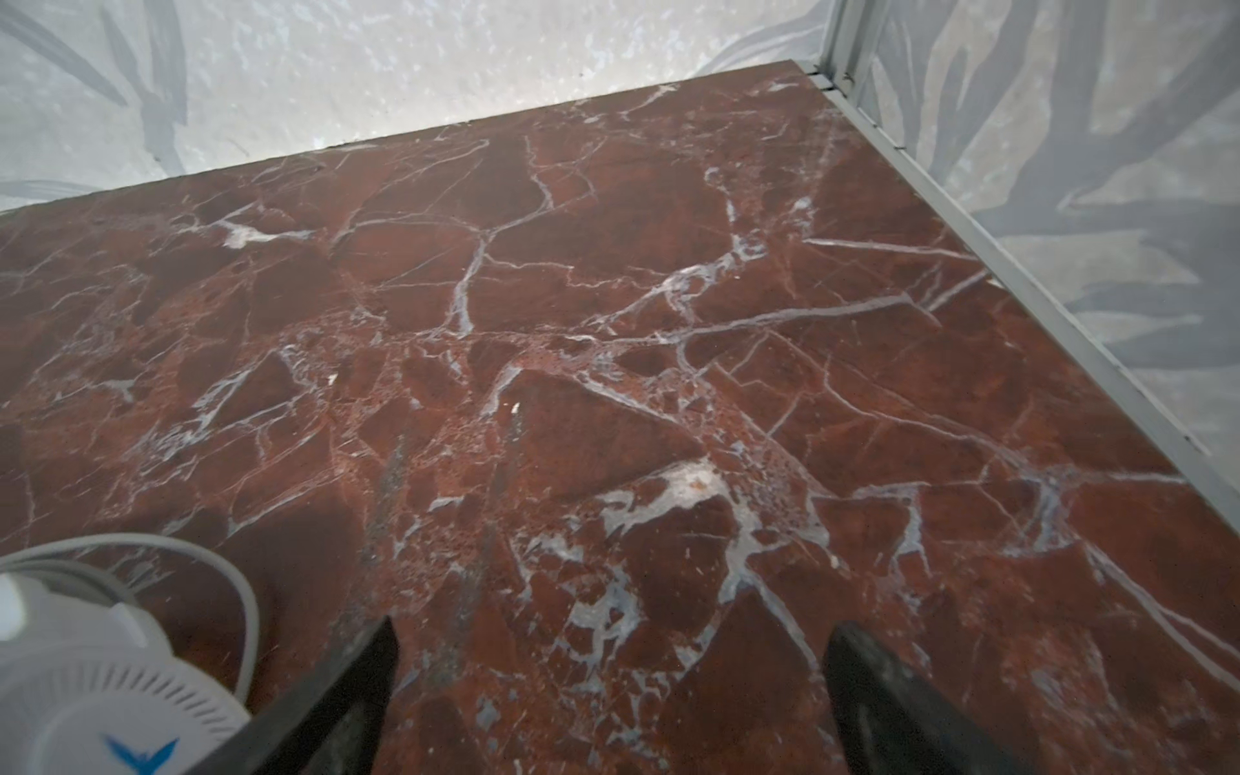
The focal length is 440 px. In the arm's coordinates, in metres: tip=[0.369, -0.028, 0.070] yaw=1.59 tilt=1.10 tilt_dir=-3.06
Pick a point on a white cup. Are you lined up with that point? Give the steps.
White cup: at (101, 685)
Where the gripper would land if lowered straight down: (621, 672)
Gap right in the image ≈ -0.118 m
Gap up in the image ≈ -0.007 m
Image right, in the arm's axes = (cos(yaw), sin(yaw)) = (cos(1.59), sin(1.59)) = (-0.019, 1.000)
Image up, in the arm's axes = (-sin(yaw), cos(yaw)) = (-1.000, -0.019)
Move = gap right × image right + gap up × image up = -0.118 × (-0.019, 1.000) + (-0.007) × (-1.000, -0.019) = (0.009, -0.118) m
New position = tip + move = (0.369, -0.028) + (0.009, -0.118) = (0.378, -0.146) m
Length of the move = √(0.009² + (-0.118)²) = 0.118 m
Lined up (within 0.02 m)? 0.118 ≥ 0.02, so no
